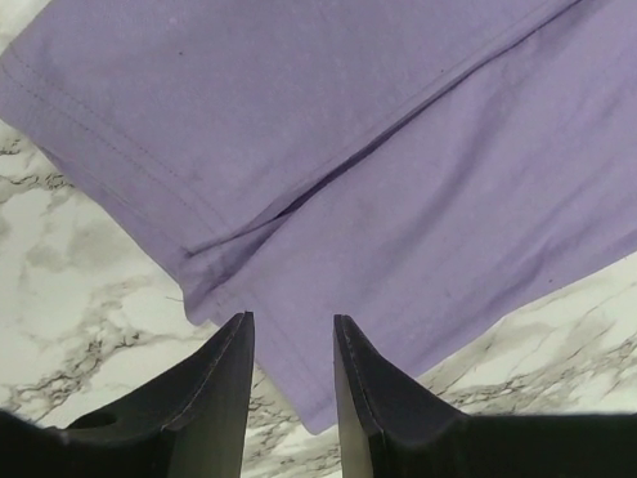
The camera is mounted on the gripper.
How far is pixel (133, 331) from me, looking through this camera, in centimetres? The depth is 24.3 centimetres.
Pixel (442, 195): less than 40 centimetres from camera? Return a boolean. True
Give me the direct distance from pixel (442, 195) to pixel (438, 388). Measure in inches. Close to 4.7 inches.
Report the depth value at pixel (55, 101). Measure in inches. It's about 6.9 inches away.
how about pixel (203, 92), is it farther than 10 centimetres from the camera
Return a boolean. True
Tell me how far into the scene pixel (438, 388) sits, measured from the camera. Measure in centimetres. Maybe 28.4 centimetres.
